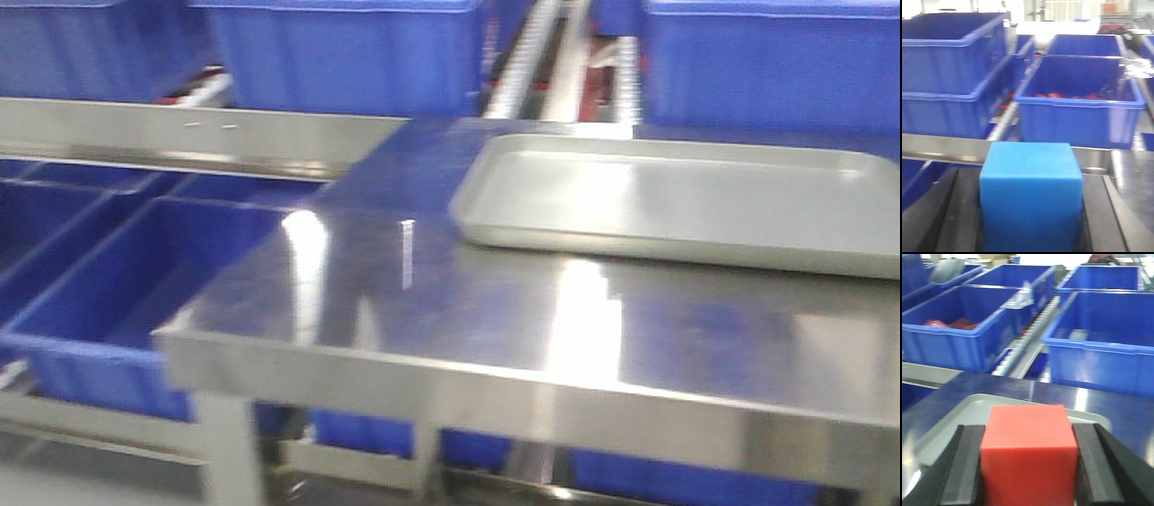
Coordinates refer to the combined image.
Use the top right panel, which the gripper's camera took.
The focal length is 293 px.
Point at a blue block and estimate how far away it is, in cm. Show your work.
Position in the image: (1033, 196)
Endpoints: (980, 202), (1081, 203)
Apparent size = sqrt((1081 - 980)**2 + (203 - 202)**2) = 101 px
True size ~ 3.3 cm
Distance = focal length * true size / apparent size = 293 * 3.3 / 101 = 9.6 cm
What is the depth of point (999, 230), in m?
0.103
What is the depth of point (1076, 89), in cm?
122.4
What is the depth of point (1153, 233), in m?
0.517
